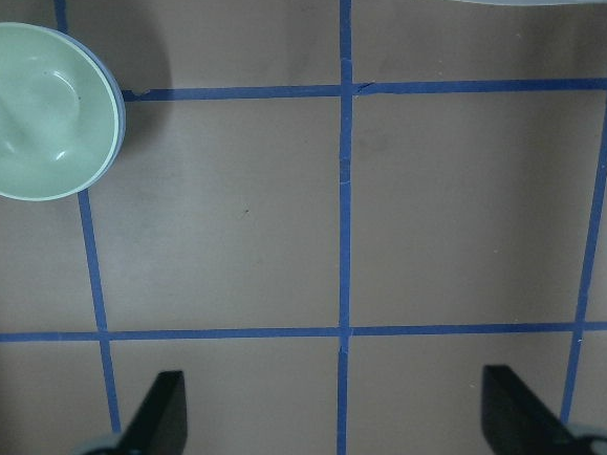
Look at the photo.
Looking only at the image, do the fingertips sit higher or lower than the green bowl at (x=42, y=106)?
lower
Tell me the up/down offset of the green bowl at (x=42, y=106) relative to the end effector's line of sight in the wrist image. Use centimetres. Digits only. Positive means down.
-11
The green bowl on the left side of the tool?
yes
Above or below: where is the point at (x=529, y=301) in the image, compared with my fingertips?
above
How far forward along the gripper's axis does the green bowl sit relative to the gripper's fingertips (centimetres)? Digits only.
28
